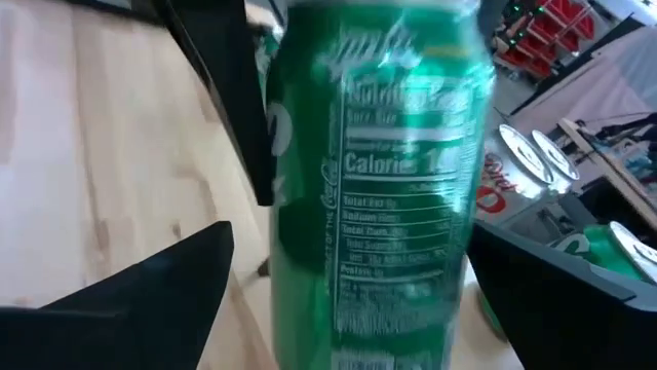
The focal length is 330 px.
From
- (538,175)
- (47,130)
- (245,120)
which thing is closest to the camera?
(245,120)

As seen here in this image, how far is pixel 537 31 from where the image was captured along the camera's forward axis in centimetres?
500.0

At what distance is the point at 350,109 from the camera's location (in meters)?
0.073

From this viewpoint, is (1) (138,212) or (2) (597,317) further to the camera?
(1) (138,212)

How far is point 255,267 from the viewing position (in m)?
0.367

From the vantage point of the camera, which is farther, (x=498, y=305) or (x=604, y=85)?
(x=604, y=85)

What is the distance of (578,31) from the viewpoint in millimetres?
5040

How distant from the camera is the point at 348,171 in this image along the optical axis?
7.7cm

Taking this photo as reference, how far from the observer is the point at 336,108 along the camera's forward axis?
7.4 centimetres

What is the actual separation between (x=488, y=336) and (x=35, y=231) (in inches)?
15.44

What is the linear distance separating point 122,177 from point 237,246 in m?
0.139

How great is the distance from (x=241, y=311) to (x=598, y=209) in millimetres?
2979

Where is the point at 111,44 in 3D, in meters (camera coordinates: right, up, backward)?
(-0.291, 0.184, -0.446)

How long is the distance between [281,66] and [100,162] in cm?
34.2

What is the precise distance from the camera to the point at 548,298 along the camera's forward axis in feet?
0.241

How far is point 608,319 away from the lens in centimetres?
6.0

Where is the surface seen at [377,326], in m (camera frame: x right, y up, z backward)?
(0.013, -0.037, -0.086)
